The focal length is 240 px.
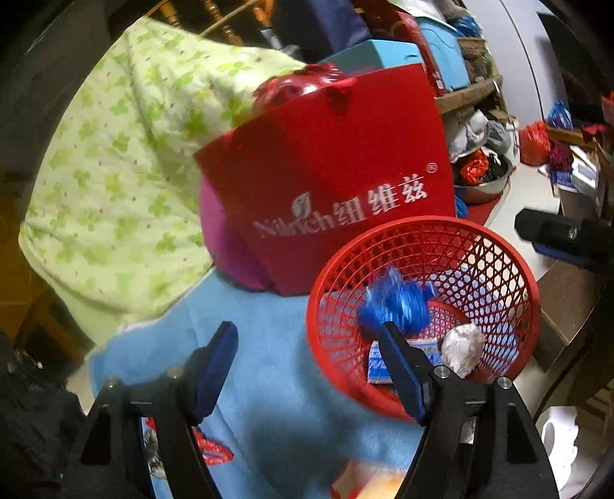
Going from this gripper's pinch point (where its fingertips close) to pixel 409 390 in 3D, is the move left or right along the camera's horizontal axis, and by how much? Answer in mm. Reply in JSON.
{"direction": "right", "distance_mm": 38}

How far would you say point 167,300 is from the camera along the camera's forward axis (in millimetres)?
777

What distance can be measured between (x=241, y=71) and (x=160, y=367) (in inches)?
32.86

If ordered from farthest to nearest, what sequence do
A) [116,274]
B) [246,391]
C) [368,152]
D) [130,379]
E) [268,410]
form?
[116,274] → [130,379] → [246,391] → [268,410] → [368,152]

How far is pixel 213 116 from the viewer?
0.56 m

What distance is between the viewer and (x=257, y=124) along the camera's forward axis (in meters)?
0.22

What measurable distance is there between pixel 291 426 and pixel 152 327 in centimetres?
65.4

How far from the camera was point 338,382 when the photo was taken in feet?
0.56

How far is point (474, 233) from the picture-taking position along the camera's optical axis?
0.756 ft

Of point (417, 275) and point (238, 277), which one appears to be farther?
point (238, 277)

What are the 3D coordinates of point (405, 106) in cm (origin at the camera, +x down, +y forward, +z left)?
(-17.3, 20.0, -10.8)

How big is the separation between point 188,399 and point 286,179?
0.25 m

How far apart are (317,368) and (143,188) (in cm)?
99.6

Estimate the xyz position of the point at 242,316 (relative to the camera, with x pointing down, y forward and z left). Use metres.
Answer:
(0.118, 0.502, 0.143)

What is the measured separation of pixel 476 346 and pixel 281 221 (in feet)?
1.02

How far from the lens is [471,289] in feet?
0.88

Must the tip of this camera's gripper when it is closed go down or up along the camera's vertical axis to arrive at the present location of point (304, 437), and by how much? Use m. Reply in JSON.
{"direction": "down", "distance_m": 0.191}

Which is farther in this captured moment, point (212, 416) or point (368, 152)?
point (212, 416)

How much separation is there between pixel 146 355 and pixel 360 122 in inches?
30.51

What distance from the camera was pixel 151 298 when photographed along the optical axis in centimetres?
77.9

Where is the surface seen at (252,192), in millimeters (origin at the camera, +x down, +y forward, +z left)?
(-96, 302, 73)

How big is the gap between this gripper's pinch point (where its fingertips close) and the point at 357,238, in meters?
0.19

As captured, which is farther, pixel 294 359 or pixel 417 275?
pixel 294 359

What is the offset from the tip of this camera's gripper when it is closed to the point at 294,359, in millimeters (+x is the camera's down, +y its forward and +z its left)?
(122, 232, 19)

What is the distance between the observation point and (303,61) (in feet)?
1.58

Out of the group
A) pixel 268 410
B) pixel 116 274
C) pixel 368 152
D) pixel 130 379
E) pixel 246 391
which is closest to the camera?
pixel 368 152

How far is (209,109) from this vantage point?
541mm
